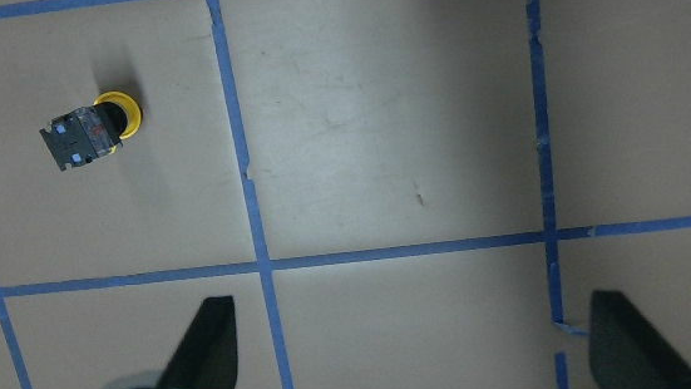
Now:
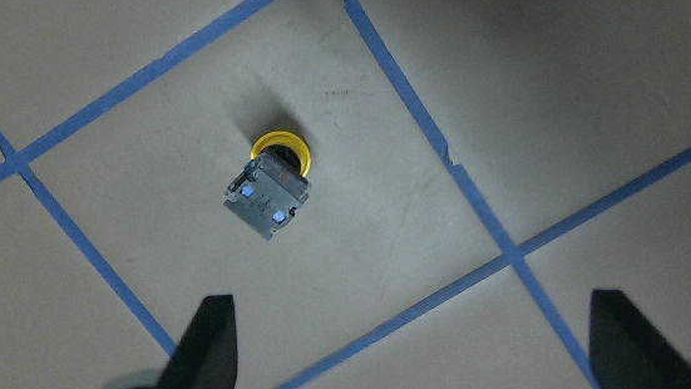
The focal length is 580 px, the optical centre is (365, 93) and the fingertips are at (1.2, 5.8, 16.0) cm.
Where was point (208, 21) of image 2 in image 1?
out of view
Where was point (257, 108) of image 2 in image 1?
[115, 69]
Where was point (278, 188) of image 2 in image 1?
[84, 138]
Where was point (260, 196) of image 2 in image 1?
[68, 137]
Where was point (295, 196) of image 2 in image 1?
[95, 149]
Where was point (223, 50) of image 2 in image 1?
[107, 15]
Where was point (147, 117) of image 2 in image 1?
[28, 38]
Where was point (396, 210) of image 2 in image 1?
[191, 192]
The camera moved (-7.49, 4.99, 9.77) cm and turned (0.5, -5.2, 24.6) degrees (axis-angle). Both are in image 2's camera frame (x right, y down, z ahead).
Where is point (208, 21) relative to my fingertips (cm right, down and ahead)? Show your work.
Match in image 1: out of view, so can't triangulate
Depth ≈ 35.5 cm
Right of the camera = (x - centre x) · depth / focal length = (208 - 365) · 35.5 / 580 = -9.6 cm
Down from the camera = (y - centre y) · depth / focal length = (21 - 93) · 35.5 / 580 = -4.4 cm
From the fingertips = (right, down, depth) - fingertips = (-9.6, -4.4, 35.5) - (1.2, 5.8, 16.0) = (-10.8, -10.2, 19.5) cm
Would closing now pinch that exact spot? no
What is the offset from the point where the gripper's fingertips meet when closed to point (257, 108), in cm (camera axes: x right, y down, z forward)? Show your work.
Match in image 1: (115, 69)
Lens distortion: small
Corrected for the turn = (115, 69) rotated by (-0.5, 5.2, -24.6) degrees = (187, 166)
Disparity in x = 187 - 257 = -70 px
Pixels from centre = 187 - 365 = -178 px
Depth = (focal length · move right - pixels from centre · move ahead) / disparity = (580 · (-7.49) - (-178) · 9.77) / (-70) = (-4344.2 - (-1739.06)) / (-70) = -2605.14 / (-70) = 37.2 cm
Right of the camera = (x - centre x) · depth / focal length = (257 - 365) · 37.2 / 580 = -6.9 cm
Down from the camera = (y - centre y) · depth / focal length = (108 - 93) · 37.2 / 580 = 1.0 cm
From the fingertips = (right, down, depth) - fingertips = (-6.9, 1.0, 37.2) - (1.2, 5.8, 16.0) = (-8.1, -4.8, 21.2) cm
Would closing now pinch that exact spot? no
